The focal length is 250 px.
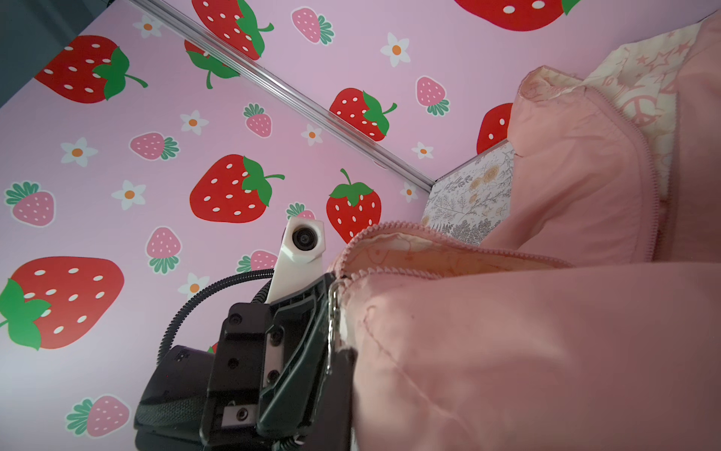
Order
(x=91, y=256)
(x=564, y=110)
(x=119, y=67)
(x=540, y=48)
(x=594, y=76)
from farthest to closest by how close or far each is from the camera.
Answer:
(x=119, y=67)
(x=91, y=256)
(x=540, y=48)
(x=594, y=76)
(x=564, y=110)

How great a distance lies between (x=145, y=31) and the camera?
66.3 centimetres

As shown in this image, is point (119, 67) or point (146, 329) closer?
point (146, 329)

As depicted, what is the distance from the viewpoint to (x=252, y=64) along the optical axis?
71.0cm

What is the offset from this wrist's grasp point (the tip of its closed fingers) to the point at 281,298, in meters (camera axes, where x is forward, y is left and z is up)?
(0.070, 0.047, 0.003)

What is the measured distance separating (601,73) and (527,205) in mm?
229

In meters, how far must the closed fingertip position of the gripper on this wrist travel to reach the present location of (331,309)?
0.021

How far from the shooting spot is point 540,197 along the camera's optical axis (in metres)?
0.318

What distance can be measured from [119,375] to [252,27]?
30.74 inches

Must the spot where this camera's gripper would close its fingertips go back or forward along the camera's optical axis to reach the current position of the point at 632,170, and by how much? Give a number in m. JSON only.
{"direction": "forward", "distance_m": 0.146}

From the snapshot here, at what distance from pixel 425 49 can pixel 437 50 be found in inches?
0.91

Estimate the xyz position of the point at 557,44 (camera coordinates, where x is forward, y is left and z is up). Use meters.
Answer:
(0.398, -0.318, 0.258)

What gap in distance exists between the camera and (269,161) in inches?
27.64

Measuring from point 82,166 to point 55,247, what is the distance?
172mm

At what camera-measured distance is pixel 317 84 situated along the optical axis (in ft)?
2.241

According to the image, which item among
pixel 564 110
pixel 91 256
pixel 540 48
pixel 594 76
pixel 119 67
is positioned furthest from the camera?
pixel 119 67

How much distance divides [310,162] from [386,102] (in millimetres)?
263

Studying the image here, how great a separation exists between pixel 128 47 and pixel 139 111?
16.8 centimetres

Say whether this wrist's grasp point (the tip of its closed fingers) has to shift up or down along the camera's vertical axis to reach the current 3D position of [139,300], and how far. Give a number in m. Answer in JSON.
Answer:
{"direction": "down", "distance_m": 0.112}

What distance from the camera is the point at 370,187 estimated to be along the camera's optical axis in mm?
783

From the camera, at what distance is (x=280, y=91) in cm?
73.0

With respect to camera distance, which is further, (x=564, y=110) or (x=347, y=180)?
(x=347, y=180)

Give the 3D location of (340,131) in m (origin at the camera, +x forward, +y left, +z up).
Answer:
(0.764, 0.048, 0.250)

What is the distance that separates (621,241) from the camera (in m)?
0.221

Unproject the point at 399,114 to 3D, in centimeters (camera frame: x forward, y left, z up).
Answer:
(65.4, -11.2, 25.5)

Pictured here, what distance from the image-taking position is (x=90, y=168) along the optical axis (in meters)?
0.571

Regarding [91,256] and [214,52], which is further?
[214,52]
